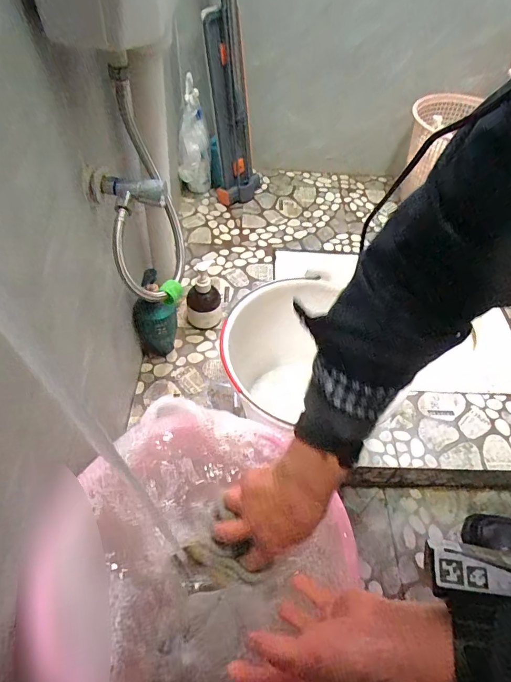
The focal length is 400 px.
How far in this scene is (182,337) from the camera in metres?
0.86

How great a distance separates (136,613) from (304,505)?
0.20 m

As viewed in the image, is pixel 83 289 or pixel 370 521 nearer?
pixel 83 289

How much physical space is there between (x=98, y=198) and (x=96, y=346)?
0.25 meters

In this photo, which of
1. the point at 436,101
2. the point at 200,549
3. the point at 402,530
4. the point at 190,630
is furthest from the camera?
the point at 436,101

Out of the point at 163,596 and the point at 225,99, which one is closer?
the point at 163,596

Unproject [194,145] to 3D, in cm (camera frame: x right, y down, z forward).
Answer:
(-16.0, -51.4, 104.6)

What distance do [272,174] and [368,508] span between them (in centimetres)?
97.6

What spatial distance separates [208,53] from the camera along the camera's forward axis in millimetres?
903

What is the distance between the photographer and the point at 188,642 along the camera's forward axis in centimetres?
38.7

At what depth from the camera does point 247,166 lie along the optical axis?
1.18m

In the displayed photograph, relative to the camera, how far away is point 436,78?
105.9 centimetres

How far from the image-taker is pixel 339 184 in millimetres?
1249

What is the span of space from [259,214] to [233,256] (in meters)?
0.19

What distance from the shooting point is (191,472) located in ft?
1.62

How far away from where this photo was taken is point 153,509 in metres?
0.47

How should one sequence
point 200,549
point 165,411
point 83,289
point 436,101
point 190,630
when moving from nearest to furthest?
point 190,630, point 200,549, point 165,411, point 83,289, point 436,101

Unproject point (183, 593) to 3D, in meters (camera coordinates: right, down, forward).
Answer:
(-0.074, 0.258, 0.418)

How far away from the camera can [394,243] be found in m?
0.31

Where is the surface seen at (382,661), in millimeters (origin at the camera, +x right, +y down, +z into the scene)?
(84, 213, 272)

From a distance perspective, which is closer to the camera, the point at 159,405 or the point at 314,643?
the point at 314,643

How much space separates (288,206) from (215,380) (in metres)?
0.61

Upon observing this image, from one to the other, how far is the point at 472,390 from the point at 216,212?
773 mm
